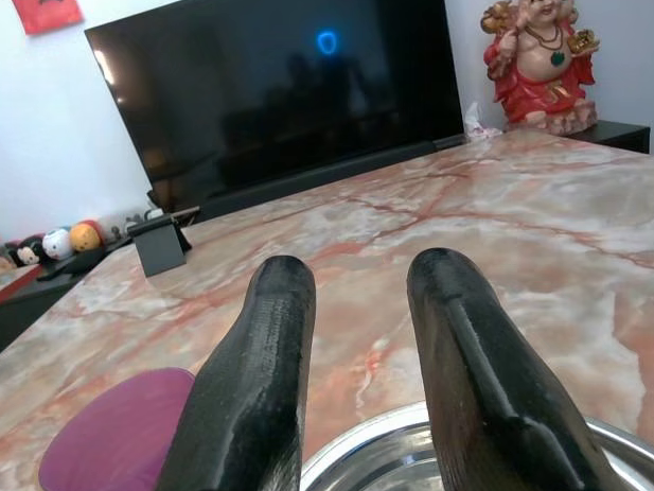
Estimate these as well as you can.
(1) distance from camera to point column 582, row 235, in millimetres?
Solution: 409 millimetres
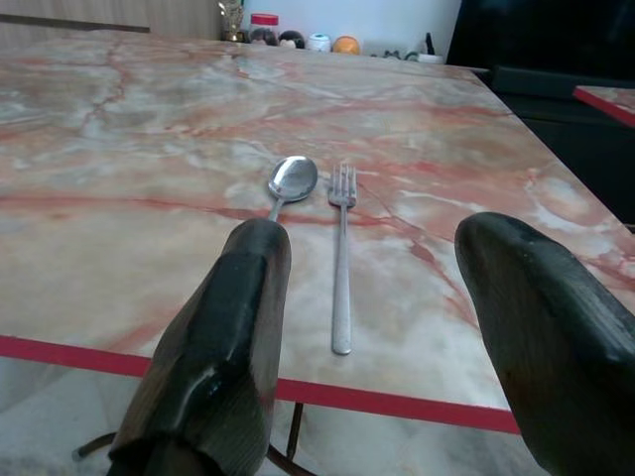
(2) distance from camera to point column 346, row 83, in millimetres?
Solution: 707 millimetres
